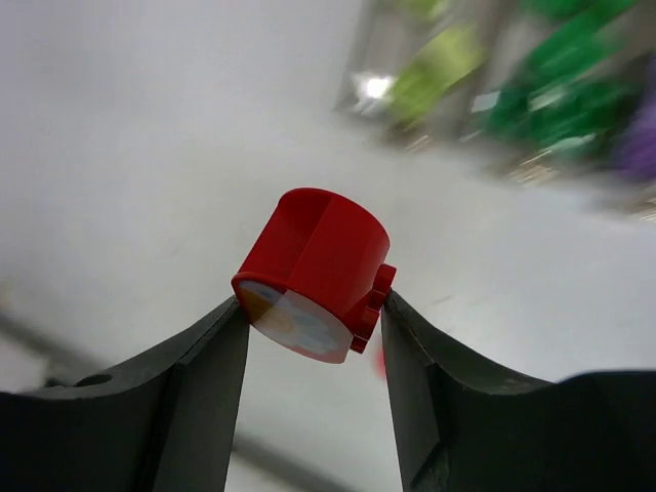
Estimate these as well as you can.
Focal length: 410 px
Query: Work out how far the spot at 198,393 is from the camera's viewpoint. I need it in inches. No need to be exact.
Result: 4 in
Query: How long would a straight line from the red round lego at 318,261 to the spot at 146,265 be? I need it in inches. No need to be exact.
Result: 13 in
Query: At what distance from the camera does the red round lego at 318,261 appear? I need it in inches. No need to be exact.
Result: 5 in
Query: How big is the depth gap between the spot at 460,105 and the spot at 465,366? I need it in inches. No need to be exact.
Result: 8 in
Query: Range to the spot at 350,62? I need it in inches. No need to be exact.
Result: 12 in
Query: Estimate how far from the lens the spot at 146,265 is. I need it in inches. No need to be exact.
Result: 16 in
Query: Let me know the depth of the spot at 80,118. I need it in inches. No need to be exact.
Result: 15 in
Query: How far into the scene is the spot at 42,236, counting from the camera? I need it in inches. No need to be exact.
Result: 17 in
